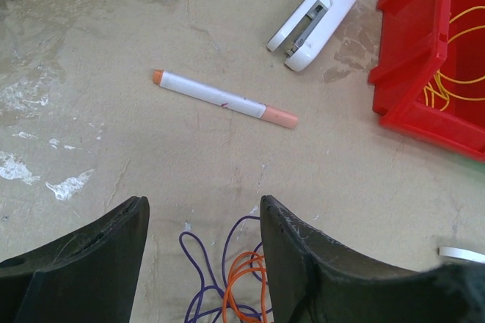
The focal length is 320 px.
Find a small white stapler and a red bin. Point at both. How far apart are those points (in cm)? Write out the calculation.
Small white stapler: pixel (328, 3), depth ≈ 28.0 cm
Red bin: pixel (477, 128), depth ≈ 27.4 cm
Offset across the image ≈ 17.1 cm
Depth offset = 28.0 − 27.4 = 0.6 cm
Straight-line distance = √(offset across the image² + depth offset²) = √(17.1² + 0.6²) = 17.1 cm
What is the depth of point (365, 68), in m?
0.311
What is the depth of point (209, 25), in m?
0.272
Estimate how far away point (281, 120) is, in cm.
26.2
